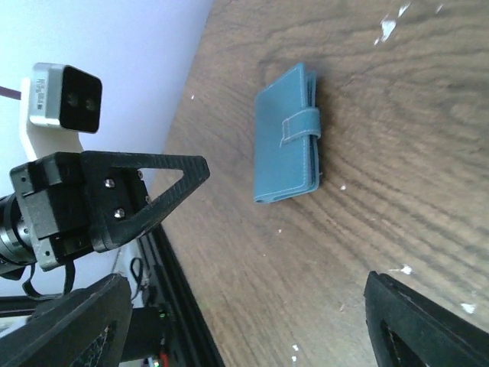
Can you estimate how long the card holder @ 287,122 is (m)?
The object referred to as the card holder @ 287,122 is roughly 0.108 meters long.
